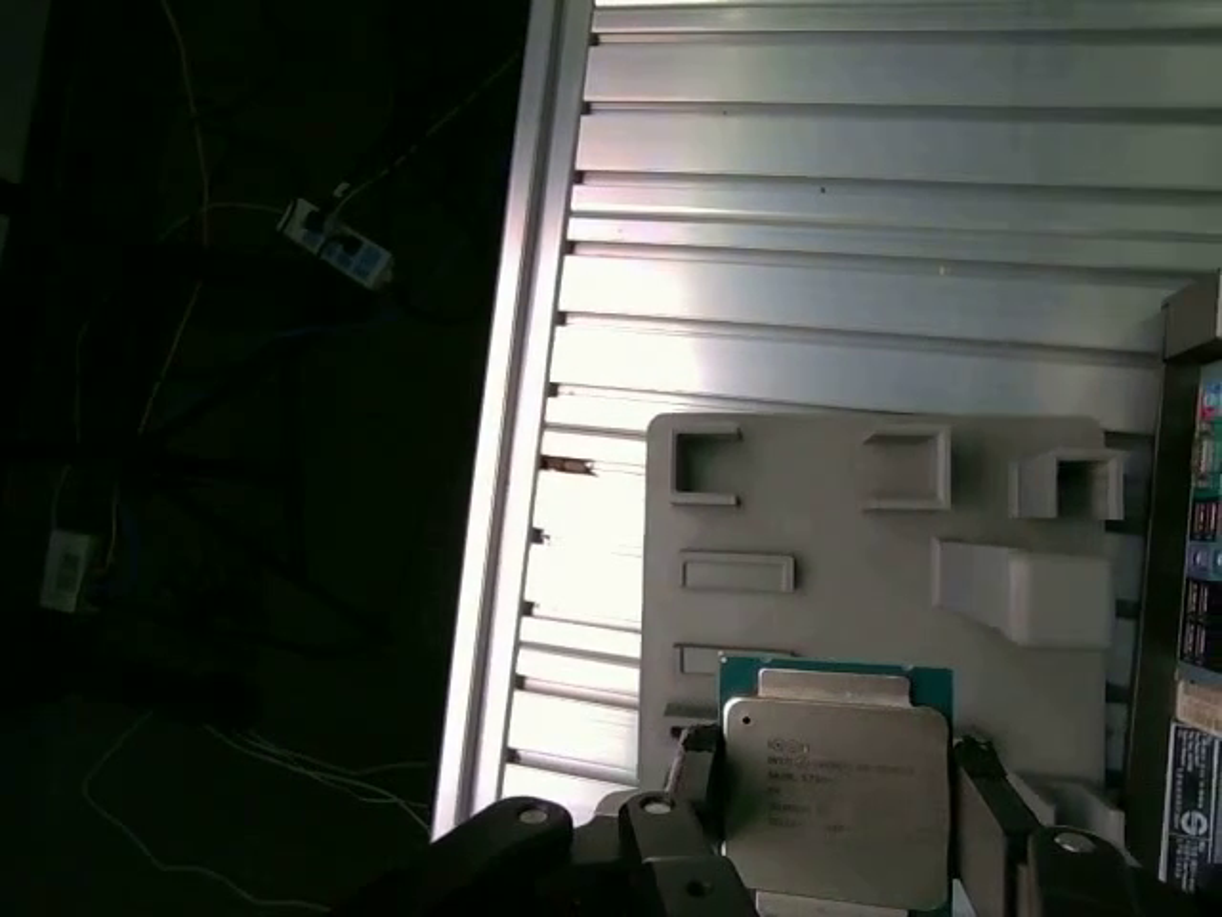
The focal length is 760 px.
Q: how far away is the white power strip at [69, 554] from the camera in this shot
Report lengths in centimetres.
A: ~131.8 centimeters
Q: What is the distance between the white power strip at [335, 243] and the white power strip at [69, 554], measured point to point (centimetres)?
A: ~72.5 centimeters
